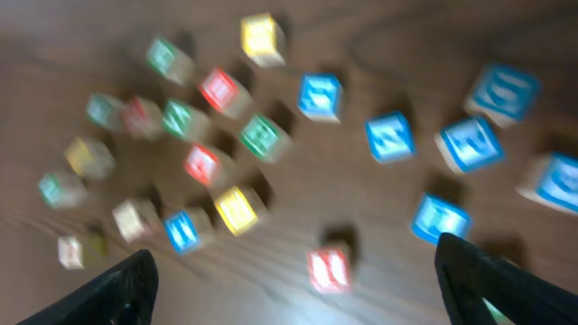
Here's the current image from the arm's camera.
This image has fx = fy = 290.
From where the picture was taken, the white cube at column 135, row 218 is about 30.5 cm away.
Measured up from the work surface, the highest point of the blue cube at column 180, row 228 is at 3.1 cm.
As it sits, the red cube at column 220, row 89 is 3.0 cm tall.
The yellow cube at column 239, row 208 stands 3.0 cm high.
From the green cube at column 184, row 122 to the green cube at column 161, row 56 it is 7.9 cm.
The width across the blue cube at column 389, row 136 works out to 3.2 cm.
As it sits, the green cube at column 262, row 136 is 3.0 cm tall.
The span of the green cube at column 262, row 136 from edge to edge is 4.1 cm.
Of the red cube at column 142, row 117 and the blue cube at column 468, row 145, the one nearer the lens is the blue cube.
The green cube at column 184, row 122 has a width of 3.2 cm.
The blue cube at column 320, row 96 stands 3.0 cm high.
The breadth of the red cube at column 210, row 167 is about 4.3 cm.
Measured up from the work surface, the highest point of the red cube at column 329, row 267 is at 3.0 cm.
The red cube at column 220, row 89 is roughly 3.2 cm across.
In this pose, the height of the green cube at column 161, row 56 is 3.1 cm.
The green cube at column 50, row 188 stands 3.3 cm high.
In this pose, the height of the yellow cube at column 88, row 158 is 3.1 cm.
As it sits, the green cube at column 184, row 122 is 3.0 cm tall.
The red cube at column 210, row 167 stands 3.0 cm high.
